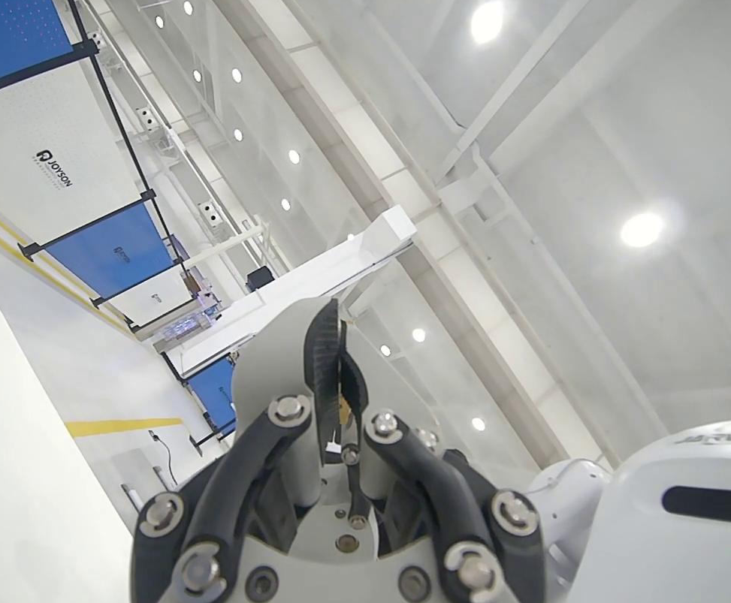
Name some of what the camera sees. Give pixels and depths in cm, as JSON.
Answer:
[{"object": "key", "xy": [345, 404], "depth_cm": 13.4}]

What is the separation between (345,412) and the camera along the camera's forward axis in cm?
13.3

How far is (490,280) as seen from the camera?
217.54 inches

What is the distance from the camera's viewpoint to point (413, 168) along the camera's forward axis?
5.691 meters

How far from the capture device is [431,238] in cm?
549.6

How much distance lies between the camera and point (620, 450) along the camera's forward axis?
5.047 metres

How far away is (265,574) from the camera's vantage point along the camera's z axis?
0.222 ft

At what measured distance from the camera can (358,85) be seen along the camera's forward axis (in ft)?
19.202

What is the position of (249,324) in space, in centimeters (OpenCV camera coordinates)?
(-192.3, 37.0, 585.0)

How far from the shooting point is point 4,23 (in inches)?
58.54
